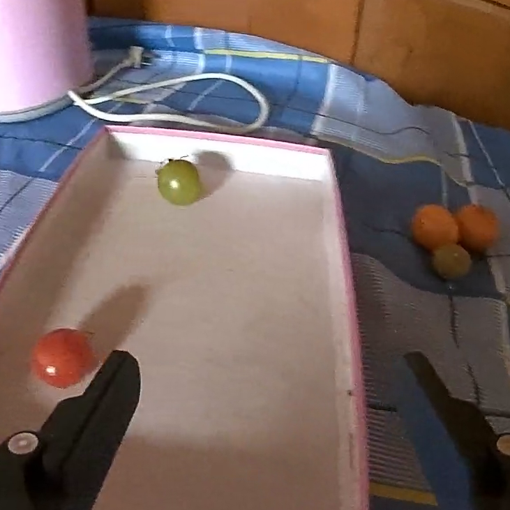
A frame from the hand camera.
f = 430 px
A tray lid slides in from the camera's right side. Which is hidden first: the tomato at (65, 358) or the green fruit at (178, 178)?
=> The green fruit
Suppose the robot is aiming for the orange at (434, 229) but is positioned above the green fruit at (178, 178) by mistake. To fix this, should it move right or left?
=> Right
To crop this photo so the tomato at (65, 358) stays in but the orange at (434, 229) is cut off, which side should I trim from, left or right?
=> Right
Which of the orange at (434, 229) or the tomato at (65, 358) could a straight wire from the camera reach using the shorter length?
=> The tomato
